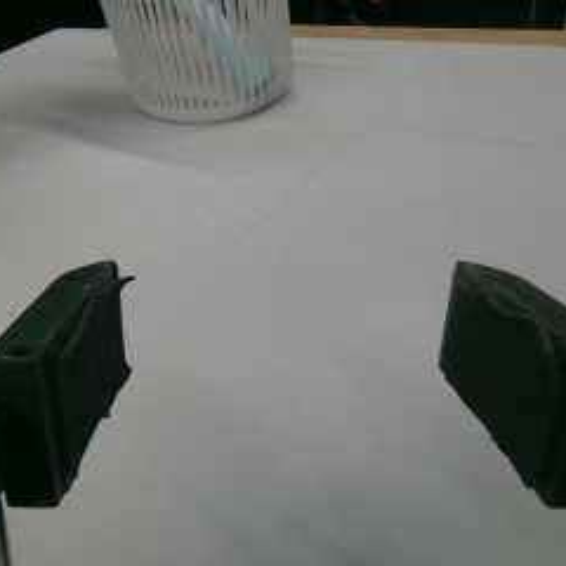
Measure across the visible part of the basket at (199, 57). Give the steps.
Physical size ~ 11.8 cm
Opposite edges: (121, 62), (291, 62)
Size in the image = 291 - 121 = 170 px
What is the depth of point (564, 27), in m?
1.360
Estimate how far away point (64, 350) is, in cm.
7.5
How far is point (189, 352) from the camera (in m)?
0.195
